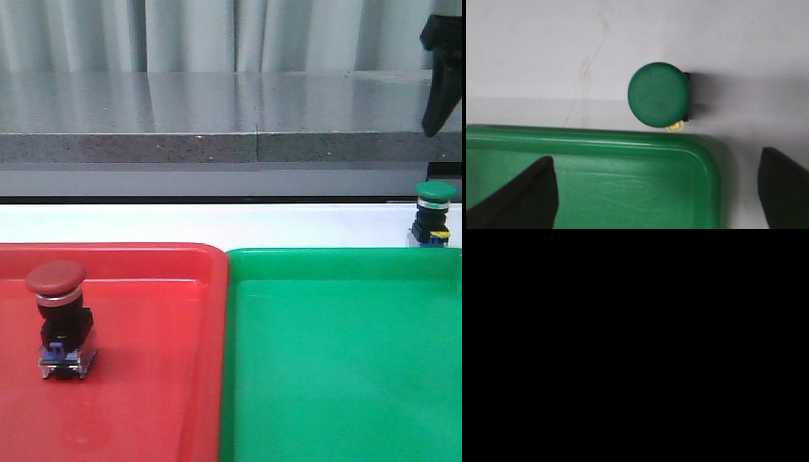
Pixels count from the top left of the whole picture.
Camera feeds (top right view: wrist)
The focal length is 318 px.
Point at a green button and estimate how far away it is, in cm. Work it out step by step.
Location: (659, 96)
Edge pixels: (659, 62), (659, 127)
Size in pixels = 127 - 62 = 65 px
Physical size ≈ 3.9 cm
Depth = focal length * physical size / size in pixels = 318 * 3.9 / 65 = 19.1 cm
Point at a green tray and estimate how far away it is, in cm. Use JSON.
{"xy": [612, 187], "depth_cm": 26.9}
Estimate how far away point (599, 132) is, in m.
0.252
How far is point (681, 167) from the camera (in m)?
0.261
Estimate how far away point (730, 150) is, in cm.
25.5
